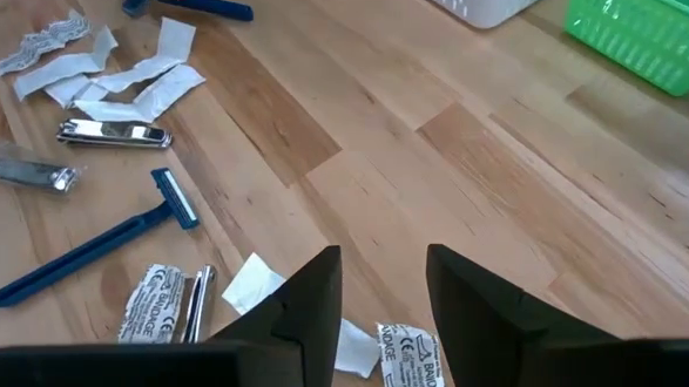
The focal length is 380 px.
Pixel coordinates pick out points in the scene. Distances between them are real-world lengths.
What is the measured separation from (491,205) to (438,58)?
122 mm

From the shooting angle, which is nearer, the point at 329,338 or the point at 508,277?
the point at 329,338

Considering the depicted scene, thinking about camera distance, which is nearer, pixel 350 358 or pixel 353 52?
pixel 350 358

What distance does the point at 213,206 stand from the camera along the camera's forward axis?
233 mm

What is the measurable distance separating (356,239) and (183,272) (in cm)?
9.8

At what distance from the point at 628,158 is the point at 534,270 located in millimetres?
96

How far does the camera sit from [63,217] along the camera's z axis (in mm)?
240

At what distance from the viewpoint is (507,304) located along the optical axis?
2.70 inches

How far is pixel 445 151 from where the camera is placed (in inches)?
9.28

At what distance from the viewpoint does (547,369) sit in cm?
5.1

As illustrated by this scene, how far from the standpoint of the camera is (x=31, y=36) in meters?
0.325

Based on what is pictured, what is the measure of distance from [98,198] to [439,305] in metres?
0.237

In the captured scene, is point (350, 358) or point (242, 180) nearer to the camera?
point (350, 358)

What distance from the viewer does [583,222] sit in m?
0.204

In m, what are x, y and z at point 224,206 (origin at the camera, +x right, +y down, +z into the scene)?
(-0.072, 0.008, 0.233)

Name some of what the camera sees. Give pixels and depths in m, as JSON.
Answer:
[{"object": "printed wrapper", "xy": [407, 352], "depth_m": 0.173}, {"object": "small white sachet", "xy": [249, 284], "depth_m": 0.200}]

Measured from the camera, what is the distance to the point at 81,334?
20.3 centimetres

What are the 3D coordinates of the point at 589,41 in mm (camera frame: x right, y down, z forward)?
(172, -106, 260)
